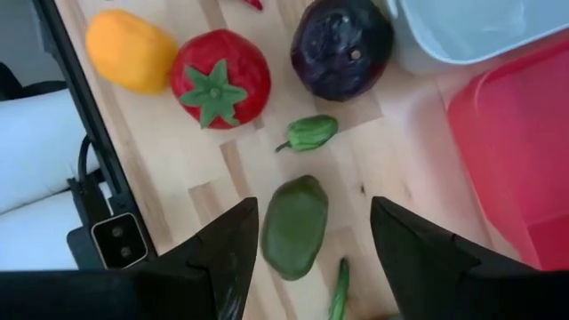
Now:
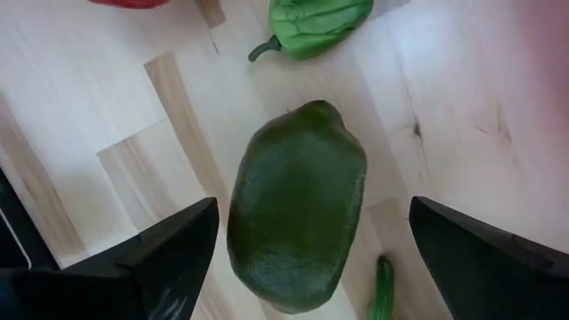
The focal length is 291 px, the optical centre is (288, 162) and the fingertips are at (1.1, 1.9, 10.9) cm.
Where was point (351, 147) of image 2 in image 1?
[322, 201]
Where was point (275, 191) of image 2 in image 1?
[285, 220]
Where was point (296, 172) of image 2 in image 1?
[295, 212]
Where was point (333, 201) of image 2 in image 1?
[311, 227]
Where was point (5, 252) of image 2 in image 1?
[131, 242]
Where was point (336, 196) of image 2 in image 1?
[313, 225]
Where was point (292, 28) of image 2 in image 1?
[297, 140]
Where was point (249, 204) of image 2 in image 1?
[272, 226]
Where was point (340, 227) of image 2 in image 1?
[313, 237]
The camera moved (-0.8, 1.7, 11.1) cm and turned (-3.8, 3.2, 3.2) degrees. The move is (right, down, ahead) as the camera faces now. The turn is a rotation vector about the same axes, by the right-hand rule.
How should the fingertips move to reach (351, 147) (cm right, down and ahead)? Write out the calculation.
Same point in image 1: (322, 201)
Lens distortion: small
Without the rotation = (322, 201) rotated by (3.8, -3.2, -3.2) degrees = (307, 180)
Disparity in x = 307 − 351 = -44 px
Pixels from centre = 307 − 288 = 19 px
Depth = (focal length × move right − pixels from centre × move ahead) ÷ disparity = (291 × (-0.8) − 19 × 11.1) ÷ (-44) = (-232.8 − 210.9) ÷ (-44) = -443.7 ÷ (-44) = 10.1 cm
Right of the camera = (x − centre x) × depth ÷ focal length = (351 − 288) × 10.1 ÷ 291 = 2.2 cm
Down from the camera = (y − centre y) × depth ÷ focal length = (147 − 162) × 10.1 ÷ 291 = -0.5 cm
Offset = (right, down, depth) − fingertips = (2.2, -0.5, 10.1) − (1.1, 1.9, 10.9) = (1.1, -2.4, -0.8) cm
If I closed now, would that point be between the fingertips? no
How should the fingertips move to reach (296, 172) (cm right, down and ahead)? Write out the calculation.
Same point in image 1: (295, 212)
Lens distortion: small
Without the rotation = (295, 212) rotated by (3.8, -3.2, -3.2) degrees = (281, 192)
Disparity in y = 192 − 172 = 20 px
Pixels from centre = 192 − 162 = 30 px
Depth = (focal length × move down − pixels from centre × move ahead) ÷ disparity = (291 × 1.7 − 30 × 11.1) ÷ 20 = (494.7 − 333) ÷ 20 = 161.7 ÷ 20 = 8.1 cm
Right of the camera = (x − centre x) × depth ÷ focal length = (296 − 288) × 8.1 ÷ 291 = 0.2 cm
Down from the camera = (y − centre y) × depth ÷ focal length = (172 − 162) × 8.1 ÷ 291 = 0.3 cm
Offset = (right, down, depth) − fingertips = (0.2, 0.3, 8.1) − (1.1, 1.9, 10.9) = (-0.9, -1.6, -2.8) cm
If I closed now, would that point be between the fingertips? no
